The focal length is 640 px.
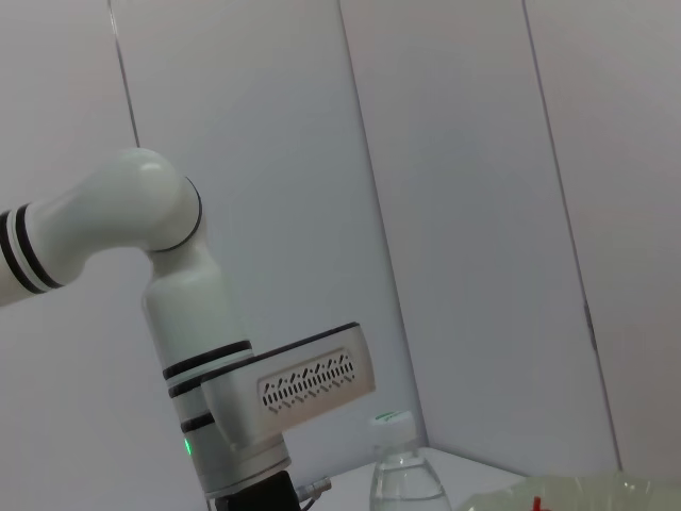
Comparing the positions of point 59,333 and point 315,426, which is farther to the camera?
point 315,426

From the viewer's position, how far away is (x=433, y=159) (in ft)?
2.794

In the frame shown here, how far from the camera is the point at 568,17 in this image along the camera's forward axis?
603mm

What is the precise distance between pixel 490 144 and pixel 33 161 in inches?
22.15

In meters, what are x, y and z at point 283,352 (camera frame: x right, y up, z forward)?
(-0.039, -0.059, 0.395)

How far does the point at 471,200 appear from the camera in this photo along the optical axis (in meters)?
0.790

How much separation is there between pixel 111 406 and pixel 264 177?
14.74 inches

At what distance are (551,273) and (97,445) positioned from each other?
0.594 metres

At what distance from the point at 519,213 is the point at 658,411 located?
243mm

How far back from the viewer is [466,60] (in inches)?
29.61

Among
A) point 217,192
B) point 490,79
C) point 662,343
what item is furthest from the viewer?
point 217,192

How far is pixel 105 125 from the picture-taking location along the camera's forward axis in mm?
856

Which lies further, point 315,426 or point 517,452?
point 315,426

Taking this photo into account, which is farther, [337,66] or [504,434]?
[337,66]

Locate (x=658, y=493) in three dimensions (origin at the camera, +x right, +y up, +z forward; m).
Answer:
(0.267, -0.203, 0.559)

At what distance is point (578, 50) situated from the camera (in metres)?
0.600

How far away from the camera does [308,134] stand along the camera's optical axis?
3.203 feet

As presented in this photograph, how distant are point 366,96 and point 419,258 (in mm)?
263

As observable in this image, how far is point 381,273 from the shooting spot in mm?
1014

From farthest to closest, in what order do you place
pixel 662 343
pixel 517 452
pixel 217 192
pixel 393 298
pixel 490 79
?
pixel 393 298
pixel 217 192
pixel 517 452
pixel 490 79
pixel 662 343

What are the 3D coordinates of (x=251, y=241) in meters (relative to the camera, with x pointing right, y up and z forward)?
(-0.139, 0.023, 0.929)

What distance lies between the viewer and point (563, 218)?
658 millimetres

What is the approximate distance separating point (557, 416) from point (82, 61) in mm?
735
